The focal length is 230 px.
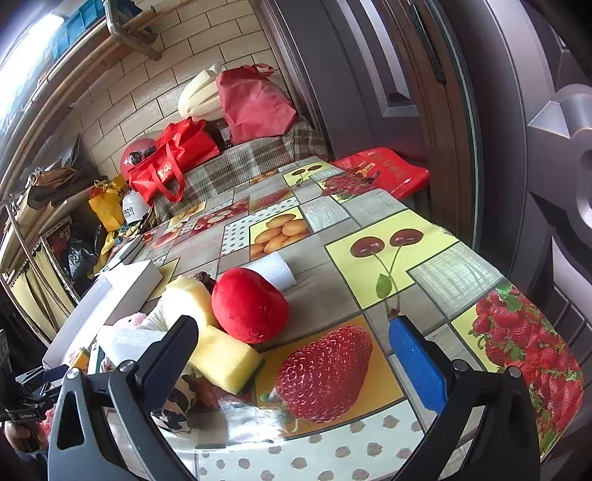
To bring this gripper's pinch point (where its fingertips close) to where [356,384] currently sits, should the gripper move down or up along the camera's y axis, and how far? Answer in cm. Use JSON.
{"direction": "down", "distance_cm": 5.5}

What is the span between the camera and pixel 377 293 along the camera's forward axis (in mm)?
188

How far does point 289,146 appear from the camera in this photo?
0.75 meters

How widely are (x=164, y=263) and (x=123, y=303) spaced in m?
0.16

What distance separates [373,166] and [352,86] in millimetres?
335

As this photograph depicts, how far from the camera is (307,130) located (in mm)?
735

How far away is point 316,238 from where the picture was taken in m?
0.30

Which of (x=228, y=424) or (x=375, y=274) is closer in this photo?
(x=228, y=424)

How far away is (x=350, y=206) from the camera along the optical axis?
32.9cm

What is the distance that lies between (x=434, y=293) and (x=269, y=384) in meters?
0.15

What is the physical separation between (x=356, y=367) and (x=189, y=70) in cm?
134.9

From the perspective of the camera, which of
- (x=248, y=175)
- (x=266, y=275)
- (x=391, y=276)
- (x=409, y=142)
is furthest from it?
(x=248, y=175)

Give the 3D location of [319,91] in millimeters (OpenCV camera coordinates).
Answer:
(94, -571, 673)

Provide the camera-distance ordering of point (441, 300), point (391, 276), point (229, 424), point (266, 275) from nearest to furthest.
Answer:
point (229, 424) → point (441, 300) → point (391, 276) → point (266, 275)

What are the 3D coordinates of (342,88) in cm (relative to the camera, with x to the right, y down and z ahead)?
(17.8, -59.7, 67.0)

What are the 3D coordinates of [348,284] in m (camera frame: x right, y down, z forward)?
(0.053, 0.032, 0.212)

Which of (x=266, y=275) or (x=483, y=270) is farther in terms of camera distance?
(x=266, y=275)

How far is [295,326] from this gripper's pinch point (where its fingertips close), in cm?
7.3

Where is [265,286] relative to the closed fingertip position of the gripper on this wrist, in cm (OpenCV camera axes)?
(-2.3, -0.8, 5.2)

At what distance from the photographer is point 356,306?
0.614 feet

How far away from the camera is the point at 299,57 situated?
0.64 m

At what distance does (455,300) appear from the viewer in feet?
0.48

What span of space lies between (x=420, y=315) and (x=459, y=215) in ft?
0.95

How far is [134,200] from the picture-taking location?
34.54 inches

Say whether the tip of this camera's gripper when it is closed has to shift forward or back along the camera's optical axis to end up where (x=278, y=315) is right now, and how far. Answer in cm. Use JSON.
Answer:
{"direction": "forward", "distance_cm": 4.2}

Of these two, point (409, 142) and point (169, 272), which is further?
point (409, 142)

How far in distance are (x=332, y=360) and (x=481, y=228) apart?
1.202 ft
